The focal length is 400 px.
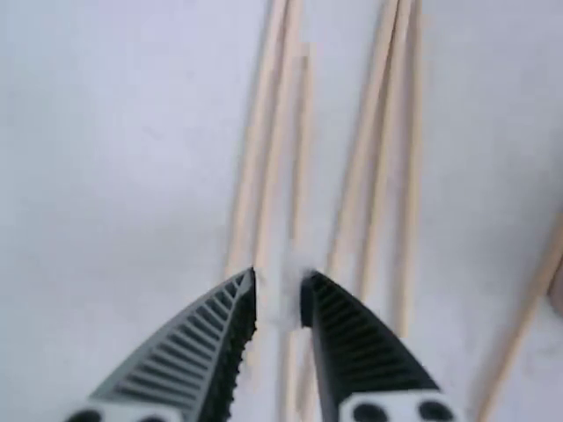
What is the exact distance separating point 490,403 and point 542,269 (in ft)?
0.20

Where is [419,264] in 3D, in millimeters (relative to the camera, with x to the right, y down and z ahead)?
(61, 24, 177)

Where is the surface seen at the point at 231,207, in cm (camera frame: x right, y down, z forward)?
(-2.3, -0.2, 18.4)

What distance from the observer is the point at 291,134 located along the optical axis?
0.596 ft

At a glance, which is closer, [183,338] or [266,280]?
[183,338]

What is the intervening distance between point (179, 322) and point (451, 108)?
145 mm

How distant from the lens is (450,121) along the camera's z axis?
0.575ft

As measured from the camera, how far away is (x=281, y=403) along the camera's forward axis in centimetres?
18.1

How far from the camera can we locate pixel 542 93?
172mm

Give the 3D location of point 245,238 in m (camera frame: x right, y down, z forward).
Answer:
(-0.017, 0.013, 0.183)

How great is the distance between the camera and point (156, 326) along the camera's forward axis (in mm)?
186

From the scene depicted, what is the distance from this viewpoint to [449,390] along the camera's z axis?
0.17m

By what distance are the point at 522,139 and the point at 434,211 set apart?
0.05 m

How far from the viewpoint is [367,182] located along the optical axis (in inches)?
7.04

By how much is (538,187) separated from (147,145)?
176 mm

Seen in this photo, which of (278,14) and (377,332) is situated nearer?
(377,332)

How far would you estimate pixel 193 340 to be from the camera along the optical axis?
9.6 cm

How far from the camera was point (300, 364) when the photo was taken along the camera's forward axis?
0.18 meters

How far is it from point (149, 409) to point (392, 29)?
17.1cm

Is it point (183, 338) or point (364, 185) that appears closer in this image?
point (183, 338)

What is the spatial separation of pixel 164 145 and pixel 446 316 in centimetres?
15.0
